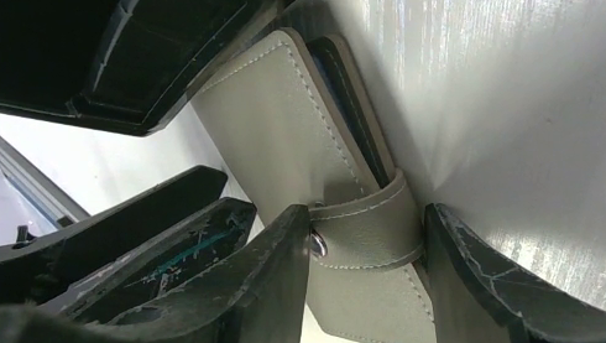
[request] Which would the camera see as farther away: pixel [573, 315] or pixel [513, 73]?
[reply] pixel [513, 73]
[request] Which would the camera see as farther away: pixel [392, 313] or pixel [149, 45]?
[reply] pixel [392, 313]
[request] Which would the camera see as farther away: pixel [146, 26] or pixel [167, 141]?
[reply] pixel [167, 141]
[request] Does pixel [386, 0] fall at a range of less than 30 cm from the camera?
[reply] yes
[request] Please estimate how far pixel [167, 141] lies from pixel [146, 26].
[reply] 15.2 cm
